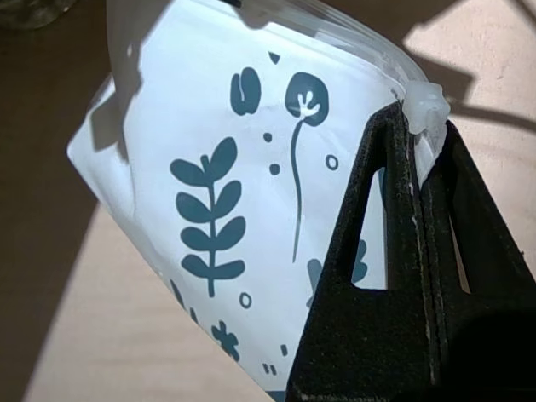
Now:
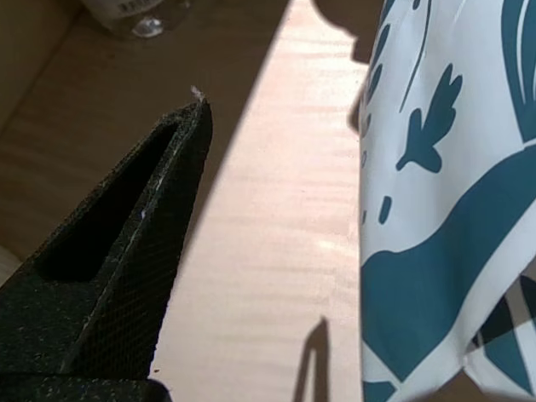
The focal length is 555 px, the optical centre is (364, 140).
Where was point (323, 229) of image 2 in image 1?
hidden
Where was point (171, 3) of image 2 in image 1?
out of view
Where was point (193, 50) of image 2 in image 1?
[87, 36]
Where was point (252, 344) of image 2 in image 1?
[140, 366]
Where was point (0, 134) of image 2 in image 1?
out of view
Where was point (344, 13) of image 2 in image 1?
out of view
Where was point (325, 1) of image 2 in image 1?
out of view
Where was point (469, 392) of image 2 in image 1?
out of view
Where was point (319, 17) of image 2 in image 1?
out of view
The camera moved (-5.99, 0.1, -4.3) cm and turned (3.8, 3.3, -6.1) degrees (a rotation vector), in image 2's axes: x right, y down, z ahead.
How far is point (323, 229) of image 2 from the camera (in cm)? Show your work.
In image 1: hidden, so can't triangulate
Depth by eye: about 27.3 cm
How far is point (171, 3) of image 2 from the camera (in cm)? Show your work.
In image 1: out of view, so can't triangulate
Depth by eye: about 34.6 cm
